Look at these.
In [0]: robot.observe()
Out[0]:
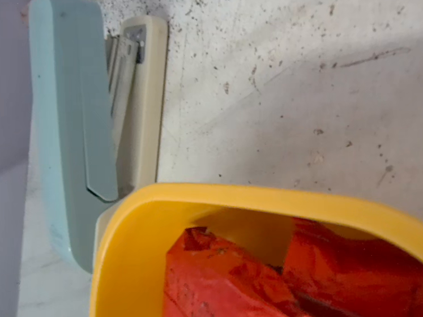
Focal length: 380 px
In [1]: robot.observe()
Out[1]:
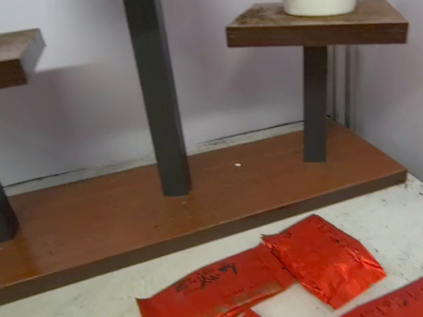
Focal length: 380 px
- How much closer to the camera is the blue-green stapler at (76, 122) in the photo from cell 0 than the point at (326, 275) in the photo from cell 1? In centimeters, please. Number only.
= 3.5
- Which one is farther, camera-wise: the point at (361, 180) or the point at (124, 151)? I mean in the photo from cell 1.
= point at (124, 151)
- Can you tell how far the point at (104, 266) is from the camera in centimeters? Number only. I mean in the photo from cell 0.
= 15.8
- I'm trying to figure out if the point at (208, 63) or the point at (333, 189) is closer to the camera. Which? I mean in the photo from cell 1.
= point at (333, 189)
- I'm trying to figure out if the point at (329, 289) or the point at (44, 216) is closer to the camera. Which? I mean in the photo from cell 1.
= point at (329, 289)
